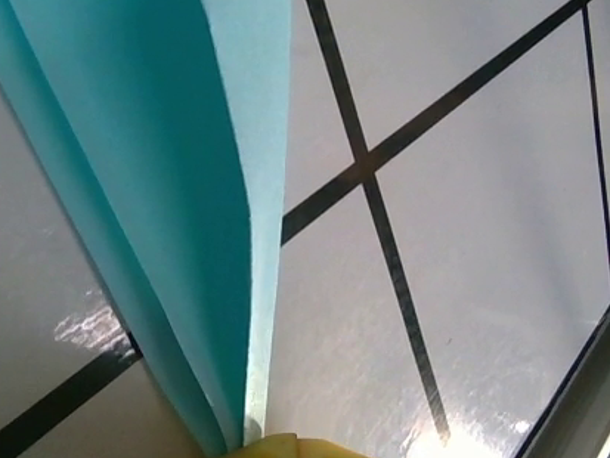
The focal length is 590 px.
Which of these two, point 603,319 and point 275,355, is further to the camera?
point 603,319

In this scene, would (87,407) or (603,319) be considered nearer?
(87,407)

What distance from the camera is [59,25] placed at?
63mm

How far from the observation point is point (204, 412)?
0.270 feet

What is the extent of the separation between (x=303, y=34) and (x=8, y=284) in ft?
0.183

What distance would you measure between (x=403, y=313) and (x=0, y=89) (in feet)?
0.268

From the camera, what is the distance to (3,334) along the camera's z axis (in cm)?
6.2

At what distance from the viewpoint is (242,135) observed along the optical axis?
7.4 cm

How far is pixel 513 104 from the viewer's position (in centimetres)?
14.0

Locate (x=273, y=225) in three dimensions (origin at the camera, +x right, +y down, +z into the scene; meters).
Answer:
(-0.004, 0.000, 0.083)

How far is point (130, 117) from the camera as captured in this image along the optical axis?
6.8 centimetres

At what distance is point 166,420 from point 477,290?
0.272ft

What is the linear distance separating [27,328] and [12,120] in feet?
0.075

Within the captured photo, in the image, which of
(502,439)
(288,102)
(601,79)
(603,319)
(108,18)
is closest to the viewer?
(108,18)

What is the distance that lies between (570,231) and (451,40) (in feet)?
0.263

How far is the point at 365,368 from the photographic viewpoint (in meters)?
0.108

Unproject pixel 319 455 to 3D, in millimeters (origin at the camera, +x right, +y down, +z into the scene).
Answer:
(2, 32, 82)

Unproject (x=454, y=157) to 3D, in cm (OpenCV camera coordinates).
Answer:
(3.1, -1.5, 12.4)

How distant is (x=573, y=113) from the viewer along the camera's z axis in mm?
165

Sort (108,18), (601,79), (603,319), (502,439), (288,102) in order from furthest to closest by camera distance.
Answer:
(603,319), (601,79), (502,439), (288,102), (108,18)

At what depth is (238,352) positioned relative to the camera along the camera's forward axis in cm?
8.1

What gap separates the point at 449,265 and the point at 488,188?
0.072 feet

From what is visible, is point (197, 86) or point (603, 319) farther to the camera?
point (603, 319)
